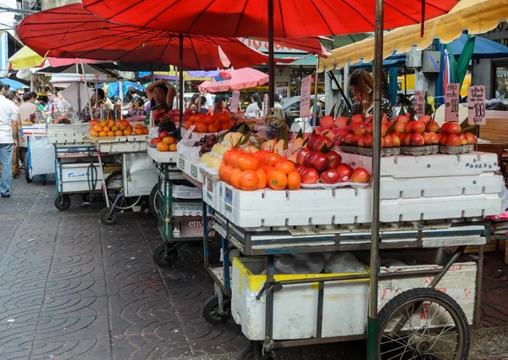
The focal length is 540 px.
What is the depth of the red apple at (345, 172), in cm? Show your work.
Edge pixels: (344, 163), (344, 182)
True size: about 11.8 cm
Size in the image = 182 - 163 = 19 px
Distance = focal length * true size / size in the image = 540 * 11.8 / 19 = 335.4 cm
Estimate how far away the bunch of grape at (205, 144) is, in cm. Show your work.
Edge pixels: (198, 151), (219, 137)
True size: about 22.8 cm
Size in the image = sqrt((219 - 198)^2 + (151 - 137)^2) = 25 px
Distance = focal length * true size / size in the image = 540 * 22.8 / 25 = 492.5 cm
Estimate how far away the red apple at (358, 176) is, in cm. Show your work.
Edge pixels: (350, 177), (370, 177)
True size: about 12.3 cm
Size in the image = 370 - 350 = 20 px
Distance = focal length * true size / size in the image = 540 * 12.3 / 20 = 332.1 cm
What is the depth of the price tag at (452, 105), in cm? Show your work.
Edge pixels: (452, 83), (451, 121)
True size: about 29.6 cm
Size in the image = sqrt((452 - 451)^2 + (121 - 83)^2) = 38 px
Distance = focal length * true size / size in the image = 540 * 29.6 / 38 = 420.6 cm
